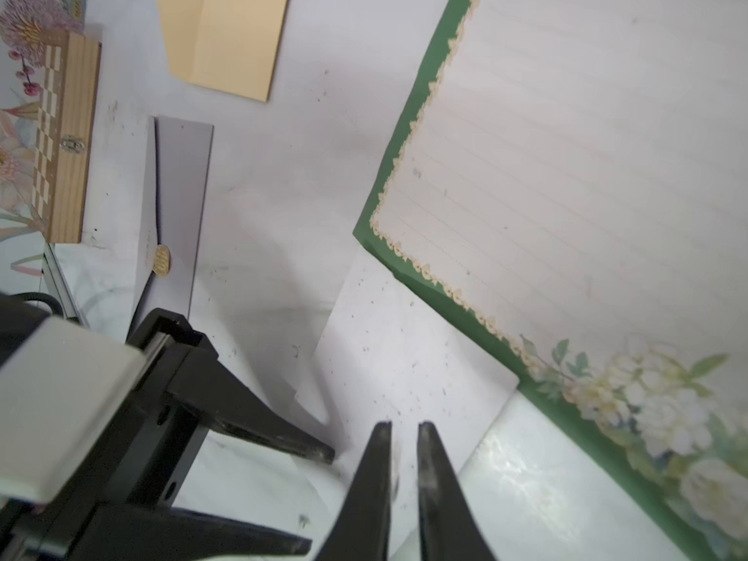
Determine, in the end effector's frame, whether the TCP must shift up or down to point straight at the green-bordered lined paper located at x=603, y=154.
up
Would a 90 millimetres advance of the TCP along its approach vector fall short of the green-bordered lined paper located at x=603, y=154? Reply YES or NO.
NO
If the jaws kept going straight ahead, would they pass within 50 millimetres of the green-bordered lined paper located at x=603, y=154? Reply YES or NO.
NO
